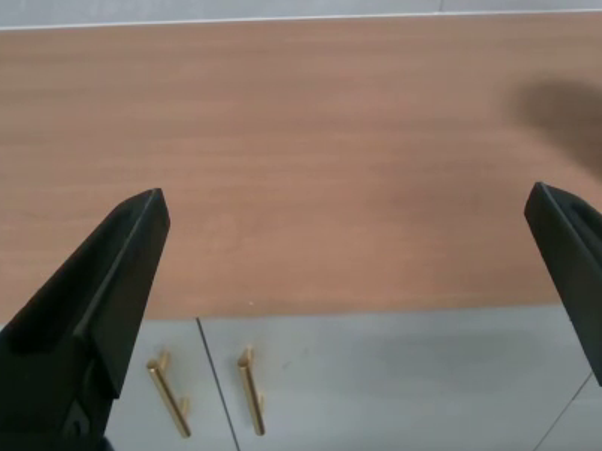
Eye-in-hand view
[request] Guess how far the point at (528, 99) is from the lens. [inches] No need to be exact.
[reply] ~23 in
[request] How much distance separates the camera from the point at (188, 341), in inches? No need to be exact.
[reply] ~16 in
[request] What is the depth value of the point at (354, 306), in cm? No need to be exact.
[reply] ~36 cm
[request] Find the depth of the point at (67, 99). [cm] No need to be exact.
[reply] ~61 cm
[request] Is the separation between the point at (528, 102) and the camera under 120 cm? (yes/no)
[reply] Yes
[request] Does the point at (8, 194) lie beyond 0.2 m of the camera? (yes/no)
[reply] Yes
